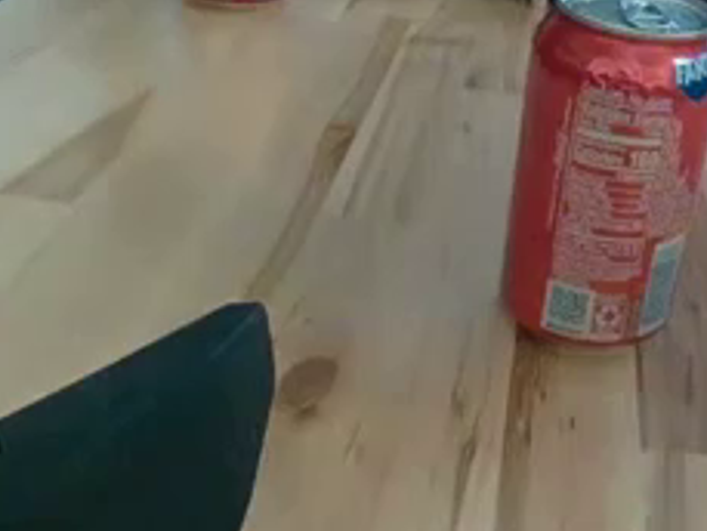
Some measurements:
How far do you reckon the spot at pixel [458, 100] is from the spot at pixel [239, 217] in inches? Just the number.
6.6
How far do you reckon the spot at pixel [628, 263] is from the spot at pixel [612, 424] in inches? Just the number.
2.1
How far do you reckon the spot at pixel [146, 341] is from the spot at pixel [353, 223] in inches? Just the number.
4.1
Out of the spot at pixel [239, 217] and the spot at pixel [146, 341], which one is the farther away?
spot at pixel [239, 217]
What is the depth value of the spot at pixel [612, 424] in inches? Just the number.
13.0
what is distance of the spot at pixel [353, 223] to the camera
(Unit: inches) Just the number.
16.9
